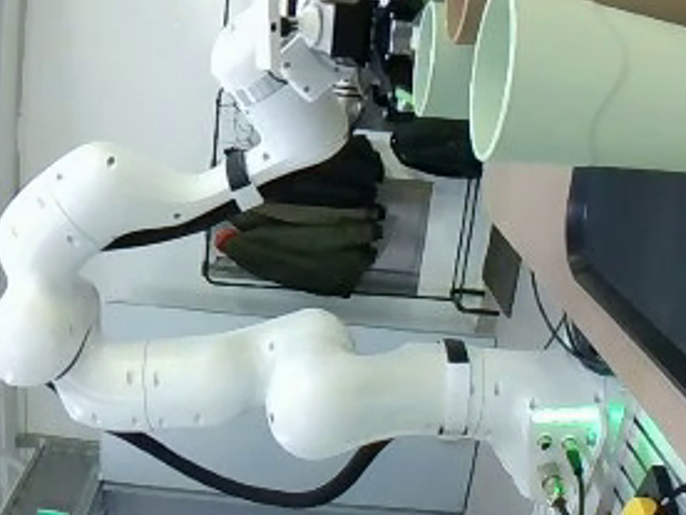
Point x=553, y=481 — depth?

The camera is 96.2 cm from point x=553, y=481.

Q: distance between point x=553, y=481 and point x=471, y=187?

I get 356.6 cm.

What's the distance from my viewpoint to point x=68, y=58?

About 447.5 cm from the camera.

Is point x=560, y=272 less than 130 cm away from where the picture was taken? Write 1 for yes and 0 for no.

1

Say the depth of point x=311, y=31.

It's 83.1 cm away.

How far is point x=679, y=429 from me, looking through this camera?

I'd say 52.2 cm.

